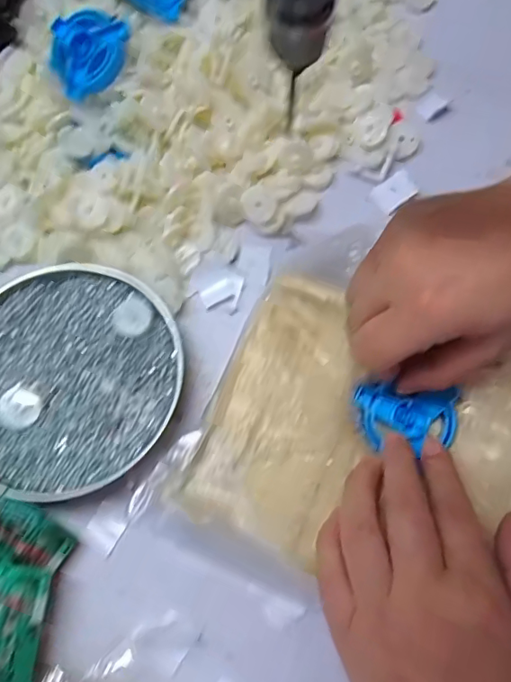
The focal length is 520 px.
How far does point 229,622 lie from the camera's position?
0.28 m

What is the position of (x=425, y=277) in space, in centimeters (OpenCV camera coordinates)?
(7.3, -2.7, 22.4)

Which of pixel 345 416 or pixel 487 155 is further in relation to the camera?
pixel 487 155

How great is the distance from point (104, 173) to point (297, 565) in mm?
256

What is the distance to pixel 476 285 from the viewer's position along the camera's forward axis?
8.75 inches

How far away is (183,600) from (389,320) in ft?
0.63

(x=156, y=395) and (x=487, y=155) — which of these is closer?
(x=156, y=395)

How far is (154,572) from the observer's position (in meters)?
0.29

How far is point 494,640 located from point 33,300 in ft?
0.97

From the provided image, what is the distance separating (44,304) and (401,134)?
261 mm

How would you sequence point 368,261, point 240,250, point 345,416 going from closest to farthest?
1. point 368,261
2. point 345,416
3. point 240,250

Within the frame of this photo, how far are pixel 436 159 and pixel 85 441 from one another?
11.64 inches

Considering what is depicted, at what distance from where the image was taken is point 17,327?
1.047 feet

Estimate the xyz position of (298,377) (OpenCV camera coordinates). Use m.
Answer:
(0.024, 0.021, 0.291)

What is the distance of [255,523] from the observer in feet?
0.89

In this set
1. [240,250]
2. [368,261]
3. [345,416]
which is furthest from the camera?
[240,250]

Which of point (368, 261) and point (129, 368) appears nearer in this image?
point (368, 261)

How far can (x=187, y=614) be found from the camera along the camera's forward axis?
28.6cm

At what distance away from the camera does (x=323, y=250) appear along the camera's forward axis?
1.110 ft

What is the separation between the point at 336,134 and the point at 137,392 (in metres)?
0.22

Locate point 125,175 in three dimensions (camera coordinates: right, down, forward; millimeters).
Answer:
(-82, -105, 330)

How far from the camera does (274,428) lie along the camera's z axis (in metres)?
0.28

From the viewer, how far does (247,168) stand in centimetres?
34.8
